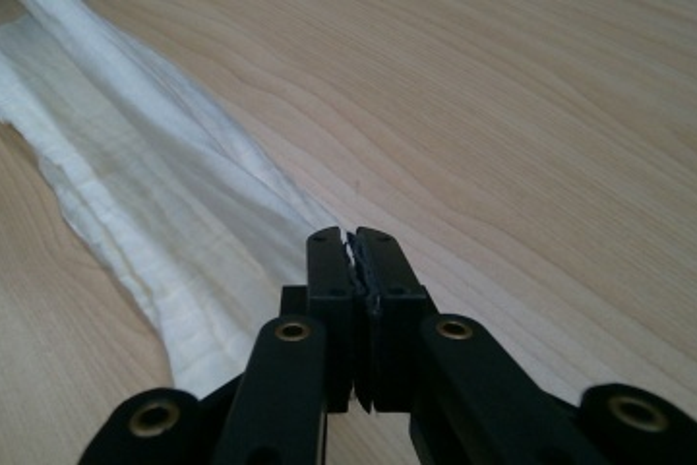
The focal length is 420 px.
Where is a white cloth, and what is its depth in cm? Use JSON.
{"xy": [184, 208], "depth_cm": 18.1}
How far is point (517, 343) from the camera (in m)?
0.145
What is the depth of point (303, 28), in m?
0.258
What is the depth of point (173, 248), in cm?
16.9
